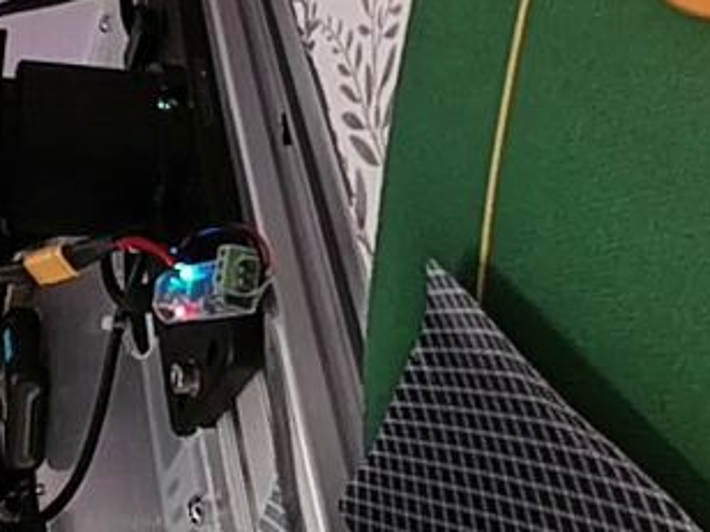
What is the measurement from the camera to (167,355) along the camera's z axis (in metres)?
0.267

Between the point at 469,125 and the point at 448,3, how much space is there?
0.027 meters

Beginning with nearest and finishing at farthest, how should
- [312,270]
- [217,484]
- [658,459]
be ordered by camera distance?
[658,459], [312,270], [217,484]

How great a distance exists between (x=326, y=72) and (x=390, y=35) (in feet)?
0.097

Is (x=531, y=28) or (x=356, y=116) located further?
(x=356, y=116)

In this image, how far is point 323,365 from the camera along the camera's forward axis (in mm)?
194

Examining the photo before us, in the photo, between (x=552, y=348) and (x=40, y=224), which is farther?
(x=40, y=224)

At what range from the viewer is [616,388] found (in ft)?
0.351

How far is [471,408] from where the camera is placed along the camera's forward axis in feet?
0.430

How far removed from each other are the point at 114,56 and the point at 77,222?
0.203 metres

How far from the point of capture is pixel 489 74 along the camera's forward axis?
0.445 feet

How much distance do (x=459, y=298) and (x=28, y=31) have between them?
1.460ft

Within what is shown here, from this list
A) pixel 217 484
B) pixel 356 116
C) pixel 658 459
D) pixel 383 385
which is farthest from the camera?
pixel 217 484

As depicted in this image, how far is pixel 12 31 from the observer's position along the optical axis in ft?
1.535

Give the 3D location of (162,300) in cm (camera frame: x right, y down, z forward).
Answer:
(-5.9, 1.0, 23.6)

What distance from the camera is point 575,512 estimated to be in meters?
0.107

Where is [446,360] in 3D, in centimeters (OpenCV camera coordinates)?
(1.6, 1.6, 13.6)

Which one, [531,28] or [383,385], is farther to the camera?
[383,385]

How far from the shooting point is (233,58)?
23.6 cm

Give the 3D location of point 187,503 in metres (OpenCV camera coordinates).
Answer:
(-0.060, 0.085, 0.269)

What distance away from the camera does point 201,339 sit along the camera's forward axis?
24.0 cm

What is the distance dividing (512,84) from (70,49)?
0.438 metres
